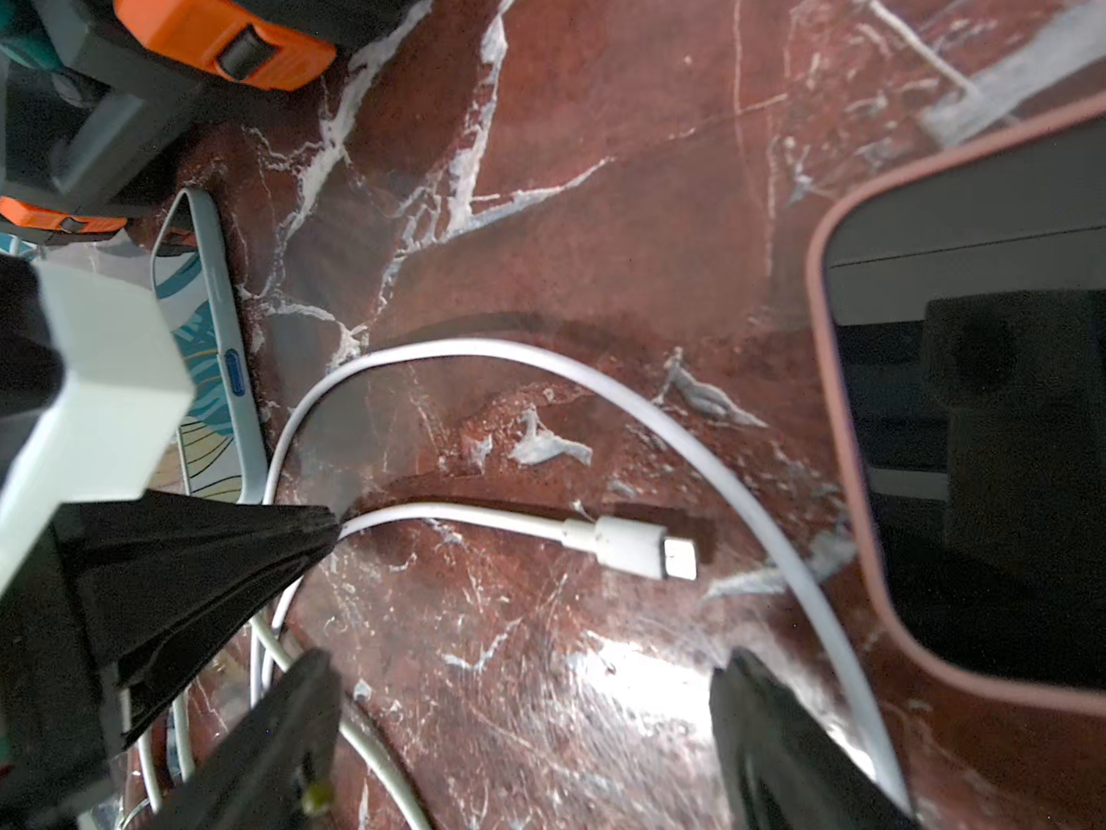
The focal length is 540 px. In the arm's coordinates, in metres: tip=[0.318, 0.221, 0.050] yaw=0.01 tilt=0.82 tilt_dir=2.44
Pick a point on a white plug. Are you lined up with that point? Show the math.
White plug: at (629, 545)
Where the gripper would land if it went straight down: (633, 608)
Error right in the picture ≈ 0.001 m
Error up in the picture ≈ 0.015 m
Picture right, in the arm's axes = (cos(yaw), sin(yaw)) = (cos(0.01), sin(0.01)) = (1.000, 0.010)
Picture up, in the arm's axes = (-sin(yaw), cos(yaw)) = (-0.010, 1.000)
Move = error right × picture right + error up × picture up = 0.001 × (1.000, 0.010) + 0.015 × (-0.010, 1.000) = (0.001, 0.015) m
Target = tip + move = (0.318, 0.221) + (0.001, 0.015) = (0.319, 0.236) m
Length of the move = √(0.001² + 0.015²) = 0.015 m
Lined up (within 0.02 m)? 0.015 < 0.02, so yes
